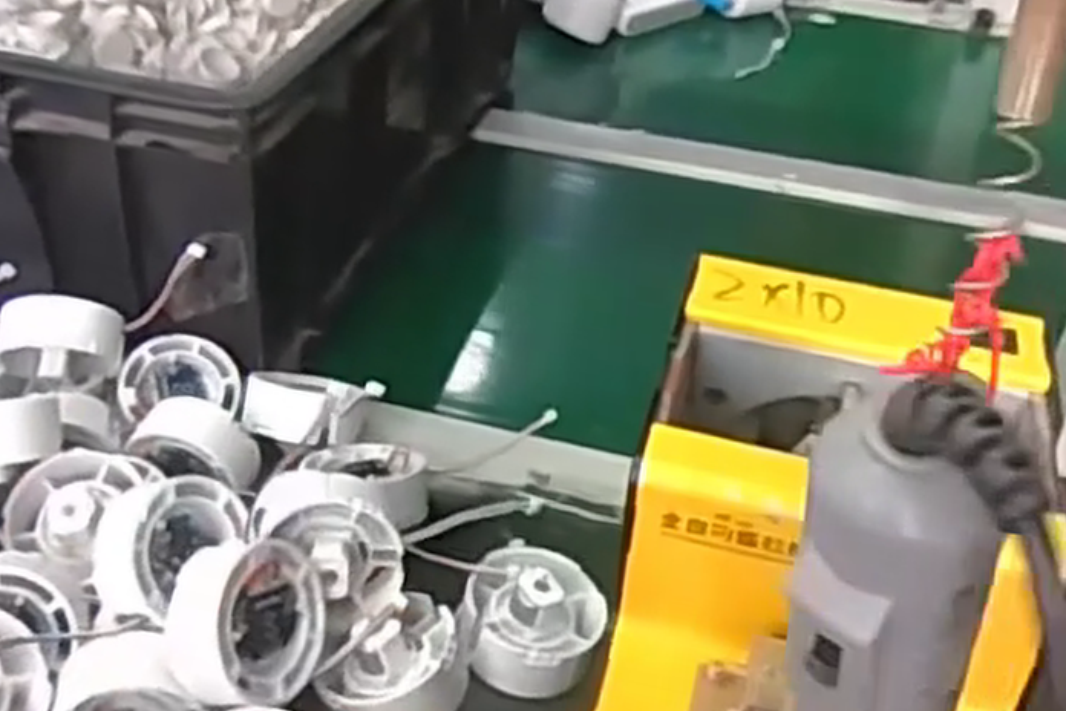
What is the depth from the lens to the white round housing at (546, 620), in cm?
47.2
